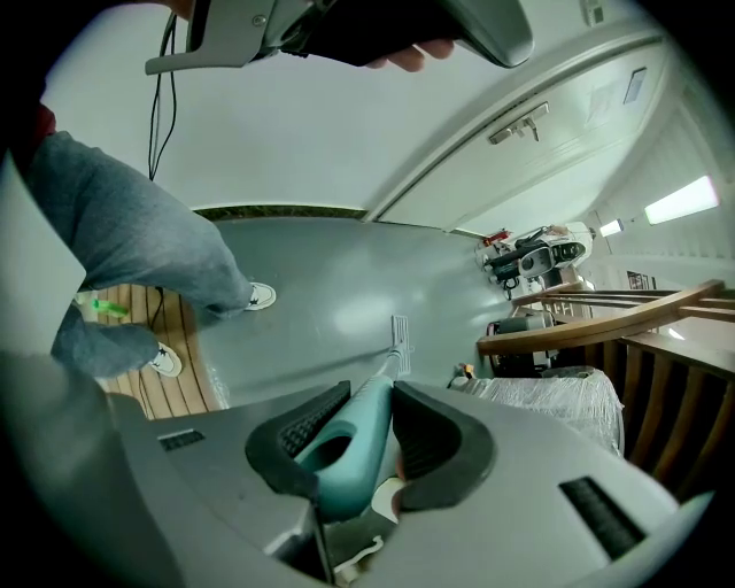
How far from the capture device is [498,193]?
1.291 m

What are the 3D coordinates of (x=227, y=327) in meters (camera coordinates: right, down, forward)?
(-0.631, 0.146, 0.645)

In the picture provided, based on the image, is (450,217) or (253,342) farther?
(450,217)

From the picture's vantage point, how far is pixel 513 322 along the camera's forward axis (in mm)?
1736

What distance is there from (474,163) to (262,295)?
1431mm

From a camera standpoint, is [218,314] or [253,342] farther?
[253,342]

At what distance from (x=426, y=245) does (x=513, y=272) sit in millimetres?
1973

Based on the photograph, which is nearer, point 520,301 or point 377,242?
point 377,242

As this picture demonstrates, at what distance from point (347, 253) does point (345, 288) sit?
246 millimetres

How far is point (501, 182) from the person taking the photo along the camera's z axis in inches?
43.21

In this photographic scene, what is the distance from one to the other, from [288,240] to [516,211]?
2.935m

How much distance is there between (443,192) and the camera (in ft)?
3.735

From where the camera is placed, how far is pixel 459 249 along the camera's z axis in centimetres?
208.1

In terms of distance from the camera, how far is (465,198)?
129.3 centimetres

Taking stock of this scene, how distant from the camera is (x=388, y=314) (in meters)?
1.148

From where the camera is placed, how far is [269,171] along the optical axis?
1.968ft

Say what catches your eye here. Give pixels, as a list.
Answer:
- long-handled pale teal flat mop (351, 449)

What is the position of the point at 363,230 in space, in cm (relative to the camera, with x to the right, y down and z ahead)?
(-4.3, -47.7, 122.9)
